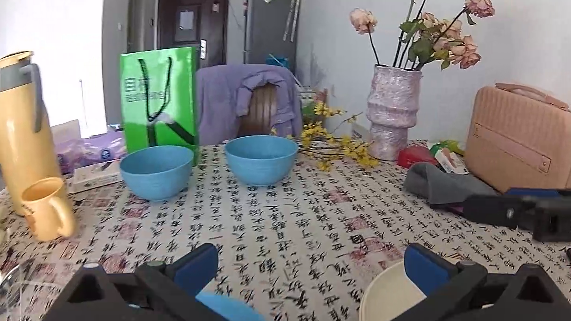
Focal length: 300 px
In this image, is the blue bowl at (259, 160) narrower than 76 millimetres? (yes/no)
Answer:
no
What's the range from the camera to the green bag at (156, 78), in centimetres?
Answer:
approximately 54.6 centimetres
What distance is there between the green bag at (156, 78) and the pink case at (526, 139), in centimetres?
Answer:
approximately 79.7 centimetres
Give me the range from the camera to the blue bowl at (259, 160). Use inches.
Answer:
approximately 20.2 inches
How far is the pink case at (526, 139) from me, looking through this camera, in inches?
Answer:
approximately 19.6 inches
